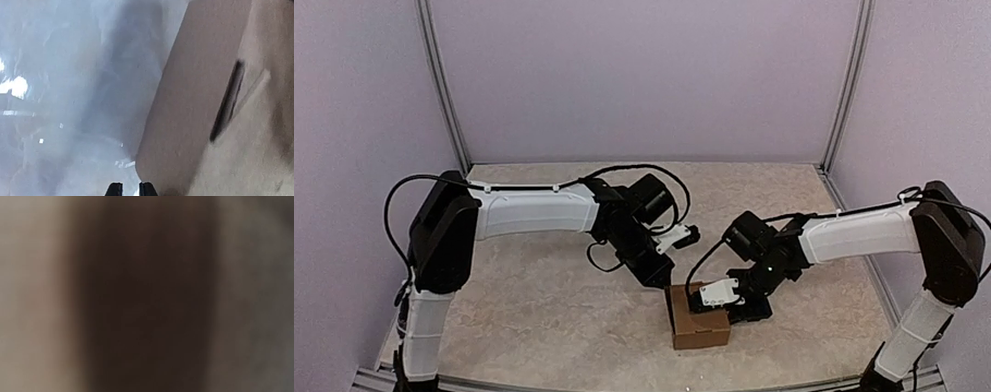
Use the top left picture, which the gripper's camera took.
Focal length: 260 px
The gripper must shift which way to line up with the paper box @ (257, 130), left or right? Right!
